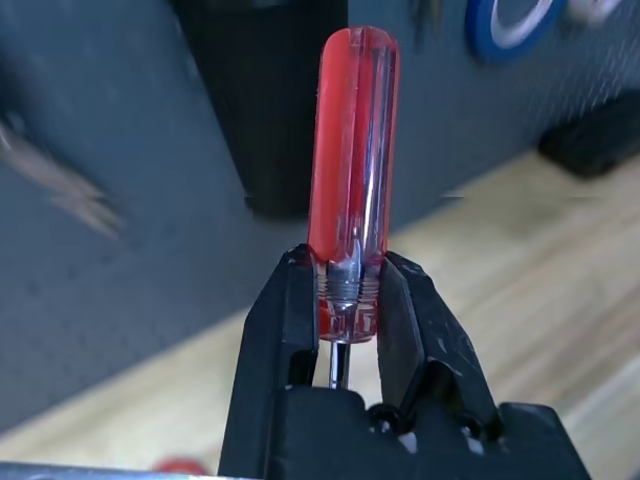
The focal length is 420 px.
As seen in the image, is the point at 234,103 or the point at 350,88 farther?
the point at 234,103

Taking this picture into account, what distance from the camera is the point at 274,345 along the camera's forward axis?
0.259 ft

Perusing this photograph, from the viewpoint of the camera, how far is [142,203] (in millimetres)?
278

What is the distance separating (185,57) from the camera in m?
0.236

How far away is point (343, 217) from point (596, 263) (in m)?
0.410

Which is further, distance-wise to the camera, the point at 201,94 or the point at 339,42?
the point at 201,94

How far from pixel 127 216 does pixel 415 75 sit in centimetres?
24.5

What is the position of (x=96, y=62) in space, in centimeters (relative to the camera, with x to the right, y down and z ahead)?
(-11.7, -9.4, 21.7)

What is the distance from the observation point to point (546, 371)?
355 millimetres

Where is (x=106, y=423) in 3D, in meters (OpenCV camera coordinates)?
(-0.190, 0.163, 0.364)

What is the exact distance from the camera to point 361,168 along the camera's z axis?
0.400 ft

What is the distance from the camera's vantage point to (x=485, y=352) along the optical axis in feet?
1.222

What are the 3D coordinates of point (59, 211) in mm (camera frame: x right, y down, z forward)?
(-159, -18, 251)

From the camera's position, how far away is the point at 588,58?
17.40 inches

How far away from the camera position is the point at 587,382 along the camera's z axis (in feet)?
1.132

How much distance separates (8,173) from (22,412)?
0.217 metres

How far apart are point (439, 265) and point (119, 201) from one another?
1.041ft

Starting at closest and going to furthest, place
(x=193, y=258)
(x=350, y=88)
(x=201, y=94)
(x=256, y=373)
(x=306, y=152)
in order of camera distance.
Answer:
(x=256, y=373) → (x=350, y=88) → (x=306, y=152) → (x=201, y=94) → (x=193, y=258)

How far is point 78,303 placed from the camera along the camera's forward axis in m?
0.299

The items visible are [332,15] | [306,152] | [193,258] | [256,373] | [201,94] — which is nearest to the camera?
[256,373]

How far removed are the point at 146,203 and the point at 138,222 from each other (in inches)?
0.61

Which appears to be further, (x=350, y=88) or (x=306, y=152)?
(x=306, y=152)

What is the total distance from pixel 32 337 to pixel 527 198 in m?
0.509
